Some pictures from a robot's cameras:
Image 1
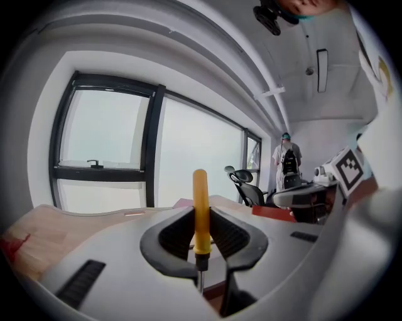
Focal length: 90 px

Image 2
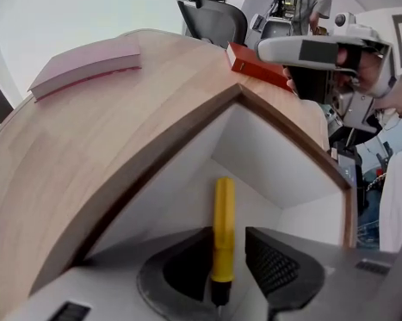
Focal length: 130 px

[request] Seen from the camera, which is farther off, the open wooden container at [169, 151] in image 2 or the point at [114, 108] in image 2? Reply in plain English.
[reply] The point at [114, 108] in image 2 is further away.
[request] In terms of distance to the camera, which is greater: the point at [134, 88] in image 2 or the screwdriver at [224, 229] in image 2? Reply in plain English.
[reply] The more distant is the point at [134, 88] in image 2.
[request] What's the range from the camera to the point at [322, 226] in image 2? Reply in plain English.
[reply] Its depth is about 6.8 cm.
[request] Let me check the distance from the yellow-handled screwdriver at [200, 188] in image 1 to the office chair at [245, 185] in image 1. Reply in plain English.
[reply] About 77.1 cm apart.
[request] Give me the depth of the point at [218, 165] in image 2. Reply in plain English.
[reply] The point at [218, 165] in image 2 sits about 15.0 cm away.
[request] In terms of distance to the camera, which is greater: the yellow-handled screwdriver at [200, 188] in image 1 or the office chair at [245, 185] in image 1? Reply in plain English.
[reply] the office chair
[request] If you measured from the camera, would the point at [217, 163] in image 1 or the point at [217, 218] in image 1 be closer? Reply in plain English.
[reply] The closer one is the point at [217, 218] in image 1.
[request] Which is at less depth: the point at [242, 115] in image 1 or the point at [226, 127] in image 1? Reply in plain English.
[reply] It looks like the point at [242, 115] in image 1 is nearer.
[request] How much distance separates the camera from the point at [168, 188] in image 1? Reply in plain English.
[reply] About 97.7 cm.
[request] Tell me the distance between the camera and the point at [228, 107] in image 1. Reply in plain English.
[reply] The depth is 111.7 cm.
